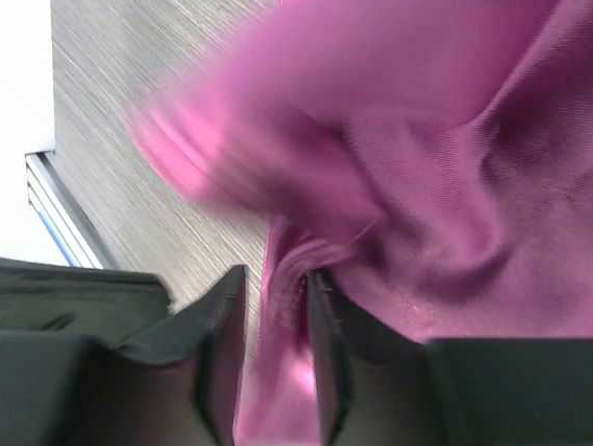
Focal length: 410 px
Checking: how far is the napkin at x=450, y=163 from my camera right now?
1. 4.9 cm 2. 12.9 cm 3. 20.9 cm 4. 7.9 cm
2. 12.9 cm
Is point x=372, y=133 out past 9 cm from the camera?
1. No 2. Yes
2. Yes
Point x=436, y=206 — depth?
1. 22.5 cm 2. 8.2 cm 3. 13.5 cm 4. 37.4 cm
3. 13.5 cm
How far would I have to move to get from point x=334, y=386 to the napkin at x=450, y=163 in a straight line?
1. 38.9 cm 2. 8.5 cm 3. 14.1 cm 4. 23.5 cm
2. 8.5 cm
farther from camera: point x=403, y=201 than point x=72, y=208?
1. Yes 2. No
2. No
